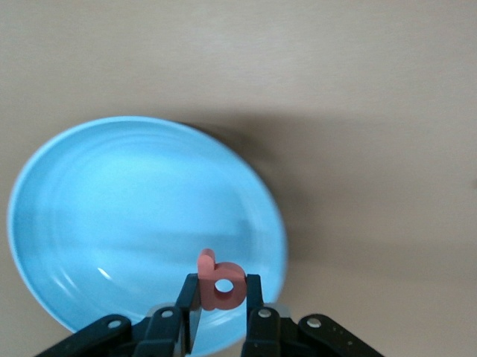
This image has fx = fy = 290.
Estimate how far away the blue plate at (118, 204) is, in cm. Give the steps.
True size ≈ 19.3 cm
Opposite edges: (9, 238), (270, 196)
Size in the image = sqrt((270 - 9)^2 + (238 - 196)^2) = 264 px
Distance from the camera = focal length * true size / size in the image = 290 * 19.3 / 264 = 21.2 cm
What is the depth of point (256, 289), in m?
0.141
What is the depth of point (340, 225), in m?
0.224
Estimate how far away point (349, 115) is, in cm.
19.9
